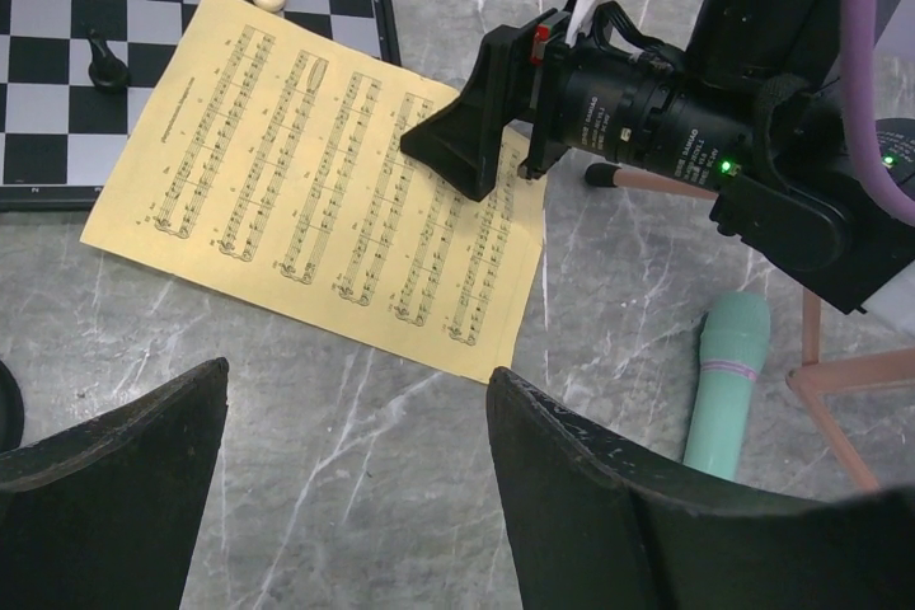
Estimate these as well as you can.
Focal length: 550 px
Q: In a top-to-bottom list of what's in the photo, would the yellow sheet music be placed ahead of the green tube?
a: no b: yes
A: b
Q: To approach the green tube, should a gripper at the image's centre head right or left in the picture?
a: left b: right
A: b
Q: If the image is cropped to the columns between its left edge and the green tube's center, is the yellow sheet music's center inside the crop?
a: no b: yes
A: b
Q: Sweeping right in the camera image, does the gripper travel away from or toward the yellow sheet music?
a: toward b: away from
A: b
